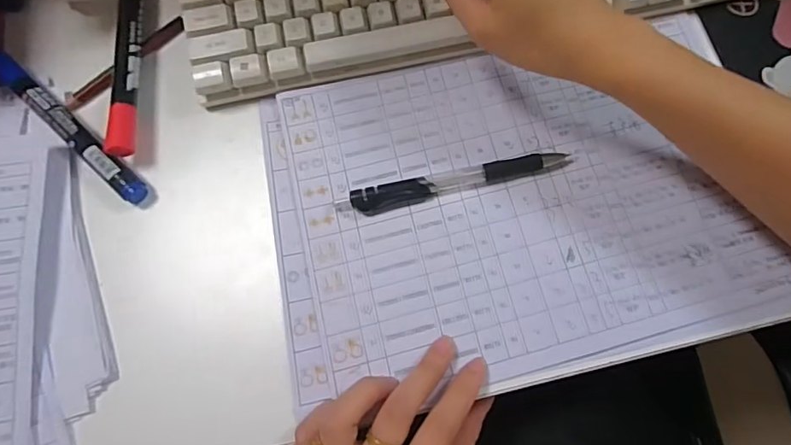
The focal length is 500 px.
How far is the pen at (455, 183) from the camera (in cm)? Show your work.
Edges: (337, 209), (572, 158)
Real span across the line of sight ≈ 15.2 cm
Span in pixels = √((572 − 337)² + (209 − 158)²) = 240 px
Depth = focal length × real span ÷ span in pixels = 500 × 15.2 ÷ 240 = 31.7 cm
